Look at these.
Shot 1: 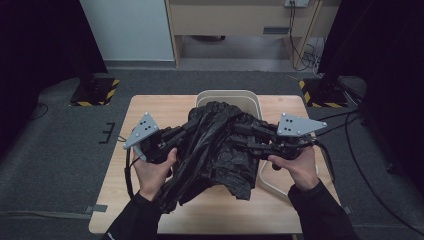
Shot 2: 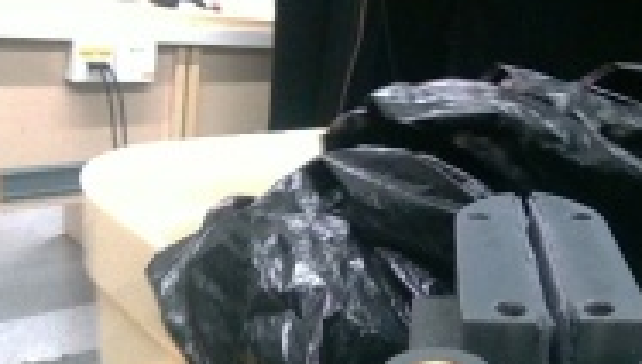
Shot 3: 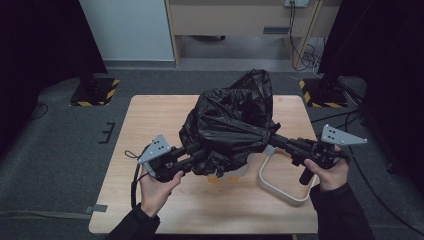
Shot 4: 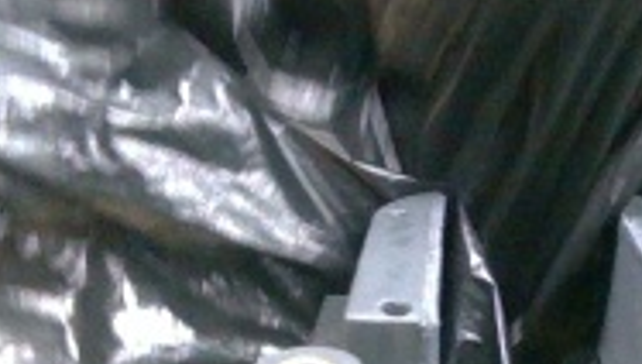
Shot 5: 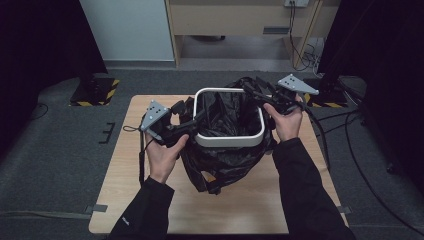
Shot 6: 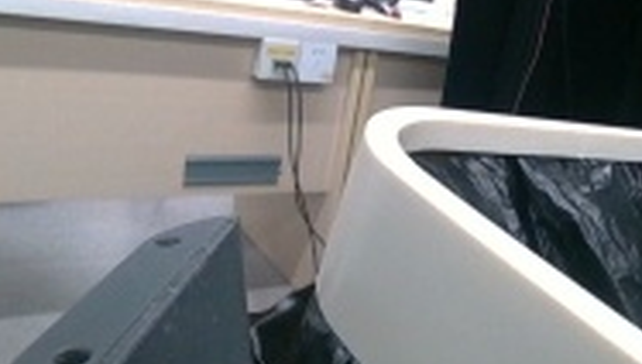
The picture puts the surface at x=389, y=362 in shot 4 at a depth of 0.08 metres.
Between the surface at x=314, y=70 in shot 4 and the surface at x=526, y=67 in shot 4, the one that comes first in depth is the surface at x=526, y=67 in shot 4.
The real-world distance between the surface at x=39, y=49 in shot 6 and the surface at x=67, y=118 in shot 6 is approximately 0.14 metres.
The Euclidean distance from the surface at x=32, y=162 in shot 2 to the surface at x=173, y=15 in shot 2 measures 0.43 metres.
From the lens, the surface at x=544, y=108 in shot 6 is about 1.55 metres away.
